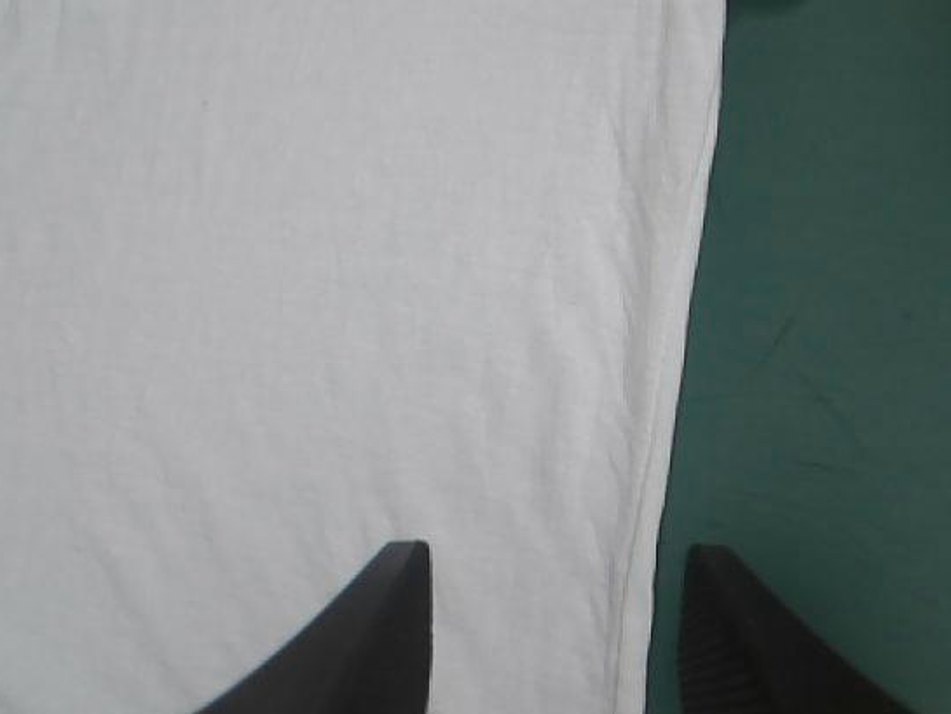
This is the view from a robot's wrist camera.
**Which way should I jog the tool to line it up with the white cloth located at (344, 262), left or right?**
left

**what is distance of the white cloth located at (344, 262) to the camera
In cm, please. Digits only.**
32.6

